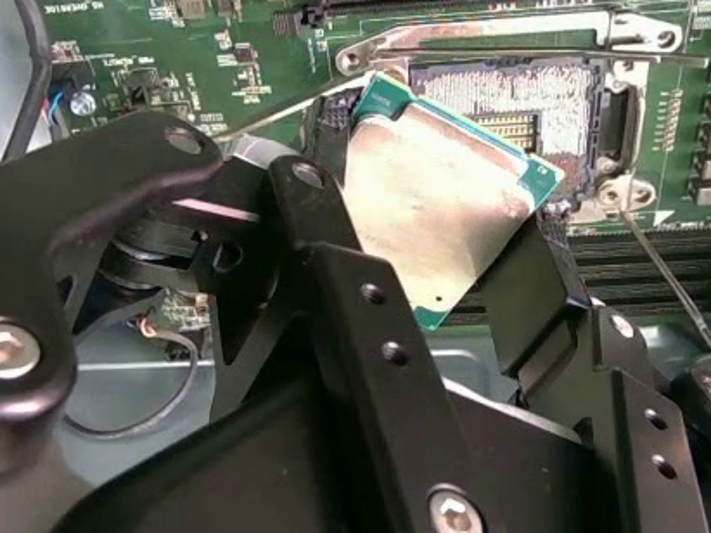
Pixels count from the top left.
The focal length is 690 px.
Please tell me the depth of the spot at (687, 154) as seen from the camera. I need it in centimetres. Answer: 21.9 cm
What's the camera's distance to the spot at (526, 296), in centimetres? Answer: 14.5 cm
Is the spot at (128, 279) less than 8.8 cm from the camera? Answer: nope
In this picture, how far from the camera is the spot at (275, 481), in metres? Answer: 0.069 m
